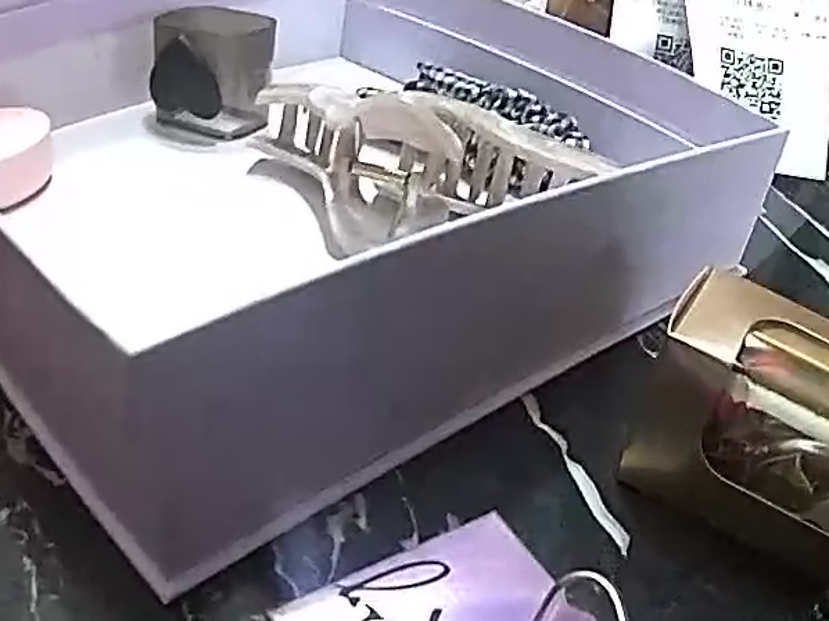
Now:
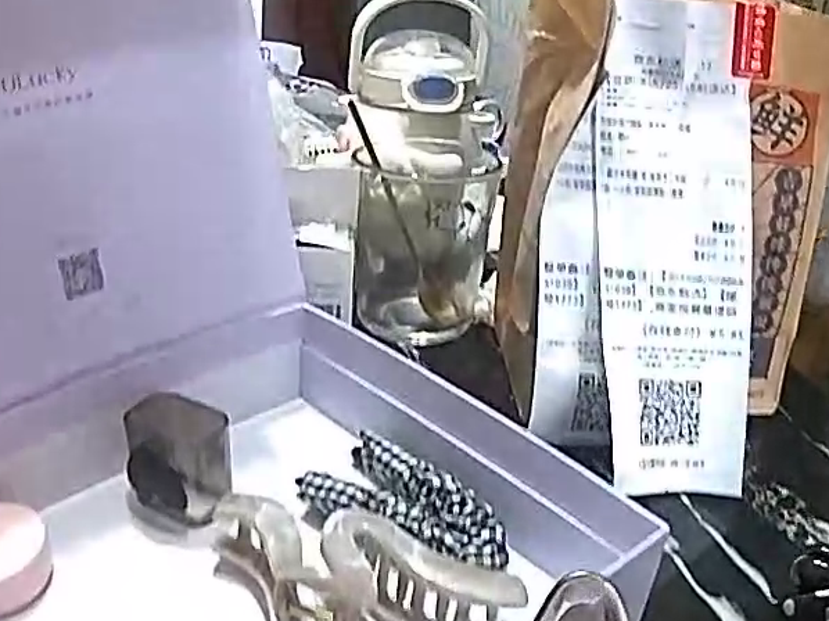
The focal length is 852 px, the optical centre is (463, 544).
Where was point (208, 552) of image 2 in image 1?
[243, 155]
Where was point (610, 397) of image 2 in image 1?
[692, 57]
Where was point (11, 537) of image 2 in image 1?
[13, 126]
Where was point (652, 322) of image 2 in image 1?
out of view
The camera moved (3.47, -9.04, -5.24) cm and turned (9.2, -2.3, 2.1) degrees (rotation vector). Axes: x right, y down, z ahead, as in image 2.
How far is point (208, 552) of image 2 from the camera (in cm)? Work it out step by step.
In image 1: (243, 155)
Lens distortion: too large to triangulate
Depth by eye: about 34.2 cm
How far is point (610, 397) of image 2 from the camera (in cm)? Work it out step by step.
In image 1: (692, 57)
Lens distortion: too large to triangulate
Depth by eye: about 38.1 cm
